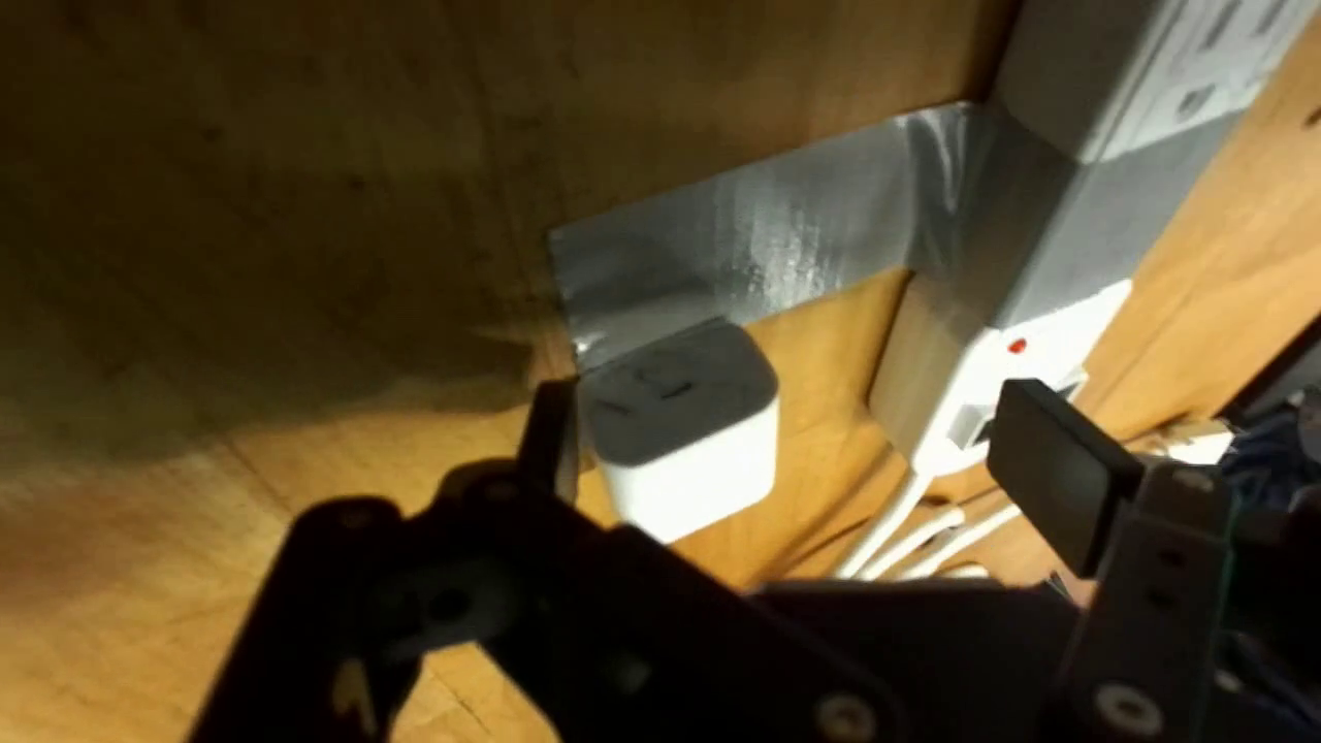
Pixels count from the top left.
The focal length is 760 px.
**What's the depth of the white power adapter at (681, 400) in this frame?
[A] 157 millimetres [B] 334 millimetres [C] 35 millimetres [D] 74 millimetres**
A

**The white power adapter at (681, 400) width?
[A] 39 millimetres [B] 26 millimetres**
A

